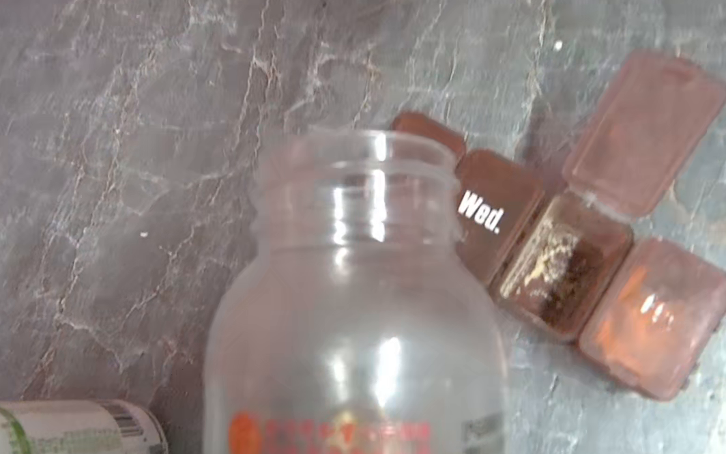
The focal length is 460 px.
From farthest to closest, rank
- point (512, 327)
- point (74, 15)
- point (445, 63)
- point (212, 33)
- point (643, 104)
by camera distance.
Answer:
point (74, 15), point (212, 33), point (445, 63), point (512, 327), point (643, 104)

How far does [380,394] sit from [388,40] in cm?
17.8

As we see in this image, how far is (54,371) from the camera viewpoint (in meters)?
0.195

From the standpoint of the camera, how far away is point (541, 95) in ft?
0.607

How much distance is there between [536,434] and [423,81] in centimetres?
13.4

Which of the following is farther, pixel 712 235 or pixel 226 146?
pixel 226 146

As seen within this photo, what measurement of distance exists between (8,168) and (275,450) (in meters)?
0.252

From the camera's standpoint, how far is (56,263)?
0.211 meters

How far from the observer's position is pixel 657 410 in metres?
0.144

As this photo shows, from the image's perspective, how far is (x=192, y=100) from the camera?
221 mm

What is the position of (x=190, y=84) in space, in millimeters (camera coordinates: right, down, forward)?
(-82, -62, 224)

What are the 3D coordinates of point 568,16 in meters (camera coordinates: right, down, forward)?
(0.080, -0.076, 0.193)

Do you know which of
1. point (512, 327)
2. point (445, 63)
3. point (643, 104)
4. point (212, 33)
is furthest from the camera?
point (212, 33)

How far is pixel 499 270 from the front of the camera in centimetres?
14.5

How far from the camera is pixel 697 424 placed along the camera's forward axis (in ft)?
0.461

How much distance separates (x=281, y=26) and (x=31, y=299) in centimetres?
16.5

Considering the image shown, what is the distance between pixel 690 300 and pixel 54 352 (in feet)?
0.792

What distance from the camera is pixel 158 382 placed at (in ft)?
0.599

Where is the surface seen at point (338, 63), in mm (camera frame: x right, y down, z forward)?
(-11, -65, 209)

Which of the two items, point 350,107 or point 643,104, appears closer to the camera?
point 643,104

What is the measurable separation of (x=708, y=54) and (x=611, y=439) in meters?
0.133

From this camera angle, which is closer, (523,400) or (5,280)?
(523,400)

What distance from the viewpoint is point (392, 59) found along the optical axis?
20.4 centimetres
